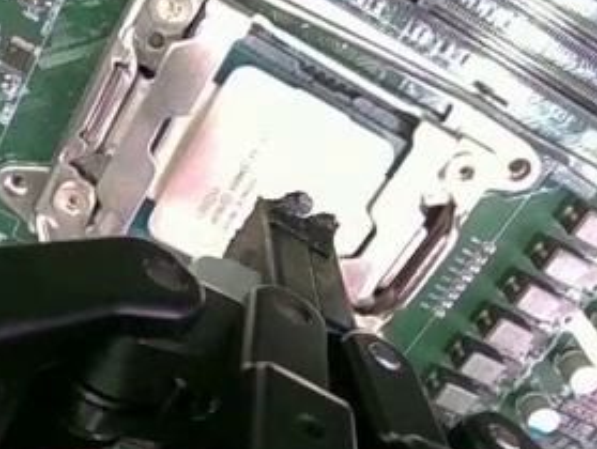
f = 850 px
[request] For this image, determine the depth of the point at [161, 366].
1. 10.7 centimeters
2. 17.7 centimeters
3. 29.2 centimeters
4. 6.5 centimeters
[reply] 1.
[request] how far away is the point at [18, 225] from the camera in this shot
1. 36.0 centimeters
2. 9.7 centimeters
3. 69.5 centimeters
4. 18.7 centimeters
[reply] 4.
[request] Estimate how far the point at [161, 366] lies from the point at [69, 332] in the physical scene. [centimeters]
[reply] 1.5 centimeters.
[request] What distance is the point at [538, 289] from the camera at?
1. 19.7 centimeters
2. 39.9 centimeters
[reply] 1.
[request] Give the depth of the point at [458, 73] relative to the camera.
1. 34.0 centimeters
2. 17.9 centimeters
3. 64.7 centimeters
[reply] 2.
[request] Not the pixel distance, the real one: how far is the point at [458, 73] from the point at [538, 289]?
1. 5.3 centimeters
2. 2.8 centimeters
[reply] 1.
